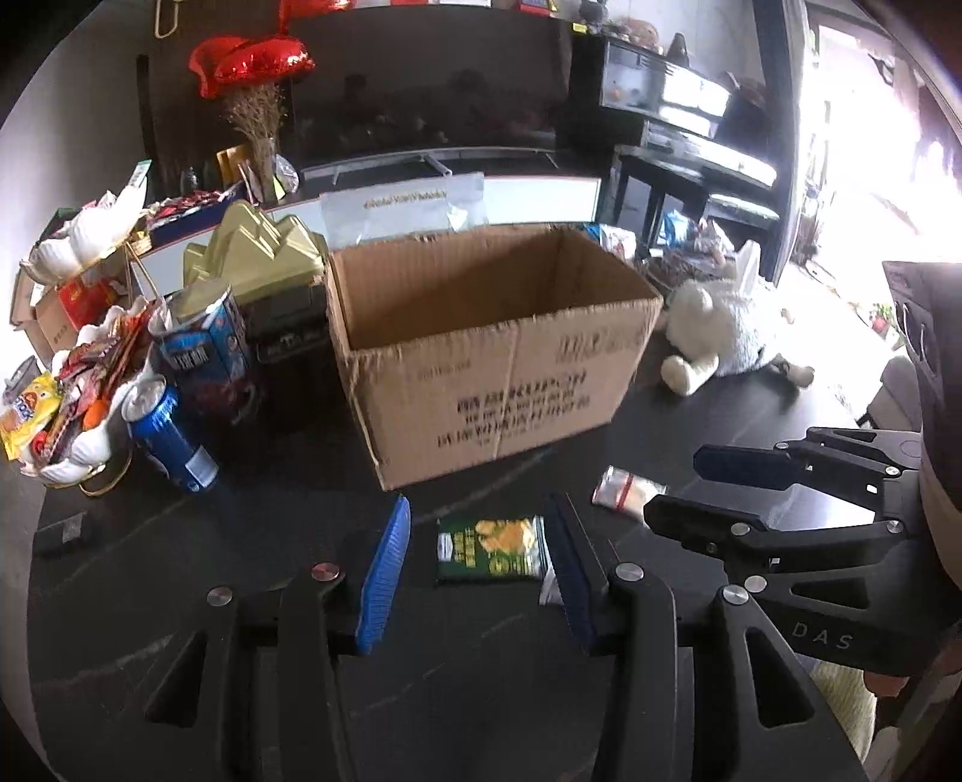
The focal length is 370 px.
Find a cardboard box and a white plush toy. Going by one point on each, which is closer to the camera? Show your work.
Cardboard box: pixel (479, 346), depth ≈ 21.3 cm
White plush toy: pixel (726, 326), depth ≈ 37.0 cm
Depths: 21.3 < 37.0
Closer to the camera: cardboard box
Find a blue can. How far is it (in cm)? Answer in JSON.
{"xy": [175, 444], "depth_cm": 23.5}
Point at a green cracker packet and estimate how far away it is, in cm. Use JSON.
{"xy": [482, 550], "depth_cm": 26.0}
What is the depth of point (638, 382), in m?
0.403
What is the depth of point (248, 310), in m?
0.345
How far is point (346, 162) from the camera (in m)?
1.207
